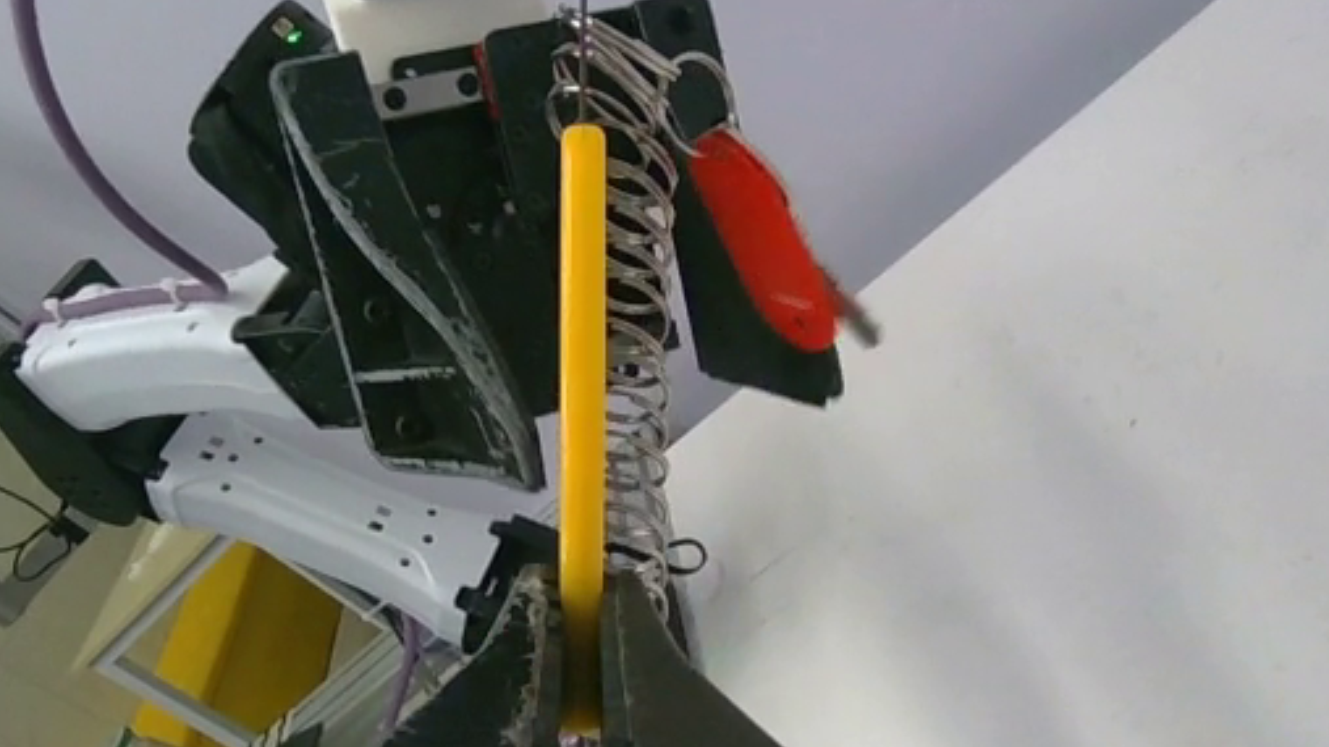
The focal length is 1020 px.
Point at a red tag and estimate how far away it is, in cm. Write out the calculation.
Position in the image: (745, 203)
Edge pixels: (731, 258), (797, 225)
Span in pixels = sqrt((797 - 731)^2 + (258 - 225)^2) = 74 px
Physical span: about 1.7 cm
Distance from the camera = focal length * physical span / span in pixels = 1020 * 1.7 / 74 = 23.4 cm
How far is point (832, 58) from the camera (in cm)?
74.6
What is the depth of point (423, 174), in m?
0.268
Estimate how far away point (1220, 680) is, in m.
0.393
